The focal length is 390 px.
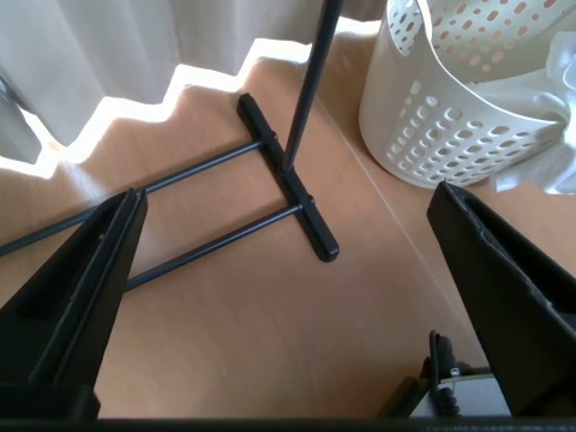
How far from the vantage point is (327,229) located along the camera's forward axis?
30.82 inches

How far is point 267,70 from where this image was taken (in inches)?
37.10

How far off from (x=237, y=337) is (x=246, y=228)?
8.15 inches

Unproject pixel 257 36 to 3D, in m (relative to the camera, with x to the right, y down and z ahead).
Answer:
(-0.073, -0.420, 0.915)

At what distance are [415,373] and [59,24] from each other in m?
0.84

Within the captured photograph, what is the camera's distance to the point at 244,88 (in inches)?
35.86

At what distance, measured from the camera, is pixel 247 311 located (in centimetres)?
73.6

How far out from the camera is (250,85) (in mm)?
919

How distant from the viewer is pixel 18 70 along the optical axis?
575 millimetres

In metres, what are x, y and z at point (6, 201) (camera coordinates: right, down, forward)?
(-0.571, -0.031, 0.755)

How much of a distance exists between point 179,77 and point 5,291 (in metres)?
0.57

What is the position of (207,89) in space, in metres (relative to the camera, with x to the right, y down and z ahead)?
(-0.188, -0.294, 0.897)

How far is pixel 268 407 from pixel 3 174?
702 mm

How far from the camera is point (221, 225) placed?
2.584 ft

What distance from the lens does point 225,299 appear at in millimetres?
739

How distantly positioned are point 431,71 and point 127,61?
51.9 cm

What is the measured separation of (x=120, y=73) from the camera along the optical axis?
0.73 meters

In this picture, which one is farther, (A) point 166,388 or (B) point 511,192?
(B) point 511,192

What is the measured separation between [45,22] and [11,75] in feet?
0.31

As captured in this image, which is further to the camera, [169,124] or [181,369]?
[169,124]
